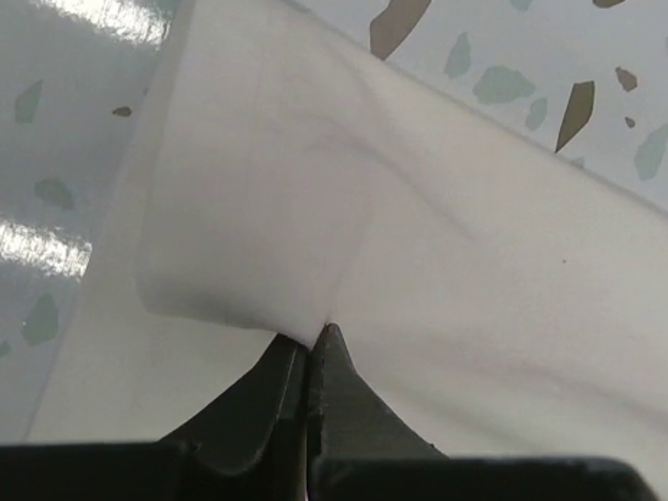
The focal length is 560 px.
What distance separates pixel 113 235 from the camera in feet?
0.56

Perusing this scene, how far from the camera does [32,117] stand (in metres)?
0.16

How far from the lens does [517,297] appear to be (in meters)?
0.21

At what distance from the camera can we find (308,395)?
0.10 meters

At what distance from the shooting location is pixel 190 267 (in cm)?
17.9

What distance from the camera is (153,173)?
17.0 cm

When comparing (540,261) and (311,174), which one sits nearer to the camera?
(311,174)

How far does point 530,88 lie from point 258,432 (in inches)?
6.29

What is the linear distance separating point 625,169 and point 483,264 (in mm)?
67

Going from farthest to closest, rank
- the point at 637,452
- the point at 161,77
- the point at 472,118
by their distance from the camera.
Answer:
the point at 637,452
the point at 472,118
the point at 161,77

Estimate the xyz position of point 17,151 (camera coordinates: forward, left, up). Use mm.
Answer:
(161, 91, 28)

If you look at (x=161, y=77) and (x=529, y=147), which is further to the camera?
(x=529, y=147)

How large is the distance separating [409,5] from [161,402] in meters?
0.15

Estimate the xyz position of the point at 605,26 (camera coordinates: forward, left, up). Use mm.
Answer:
(192, -95, 78)

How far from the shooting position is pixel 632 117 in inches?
7.99

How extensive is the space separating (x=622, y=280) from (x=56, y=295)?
0.20 m

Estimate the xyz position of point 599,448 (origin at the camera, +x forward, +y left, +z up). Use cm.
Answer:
(23.0, -11.0, -8.2)

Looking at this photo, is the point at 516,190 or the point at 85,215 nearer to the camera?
the point at 85,215

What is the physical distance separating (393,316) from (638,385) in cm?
11.3

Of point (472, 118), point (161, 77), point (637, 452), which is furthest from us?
point (637, 452)

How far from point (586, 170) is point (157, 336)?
16.3 cm

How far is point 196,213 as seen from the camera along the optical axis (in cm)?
17.6

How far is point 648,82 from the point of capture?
0.20 meters
